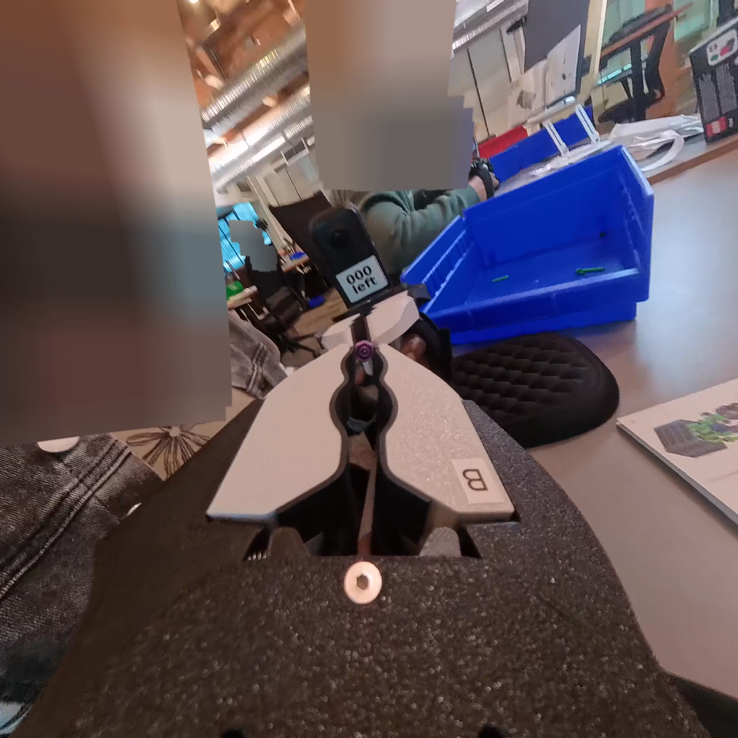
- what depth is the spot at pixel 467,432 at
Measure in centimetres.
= 8.4
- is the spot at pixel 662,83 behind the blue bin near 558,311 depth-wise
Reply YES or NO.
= YES
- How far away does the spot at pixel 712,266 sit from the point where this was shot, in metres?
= 0.285
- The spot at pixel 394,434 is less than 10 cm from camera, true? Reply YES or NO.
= YES
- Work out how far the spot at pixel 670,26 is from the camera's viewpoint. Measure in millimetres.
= 2823
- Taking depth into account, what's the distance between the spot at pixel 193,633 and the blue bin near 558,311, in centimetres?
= 32.2
